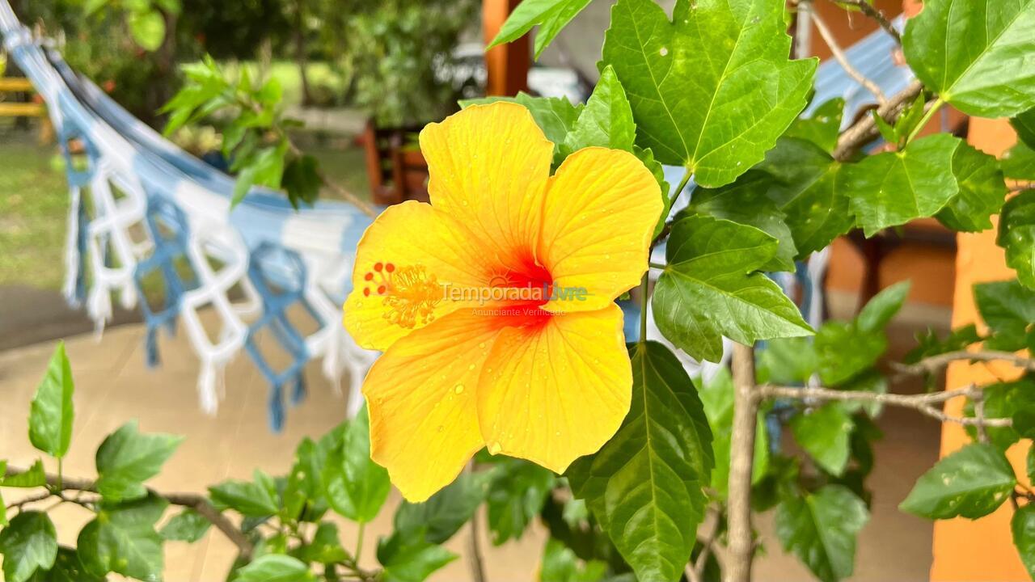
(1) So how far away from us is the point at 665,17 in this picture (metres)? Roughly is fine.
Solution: 0.33 metres
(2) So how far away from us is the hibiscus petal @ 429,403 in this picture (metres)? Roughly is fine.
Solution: 0.32 metres
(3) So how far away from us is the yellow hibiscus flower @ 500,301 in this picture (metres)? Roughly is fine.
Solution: 0.33 metres
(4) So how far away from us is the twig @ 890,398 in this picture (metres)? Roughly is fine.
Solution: 0.44 metres
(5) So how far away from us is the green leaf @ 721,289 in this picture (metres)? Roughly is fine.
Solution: 0.33 metres
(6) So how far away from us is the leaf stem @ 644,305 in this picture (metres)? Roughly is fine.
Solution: 0.35 metres
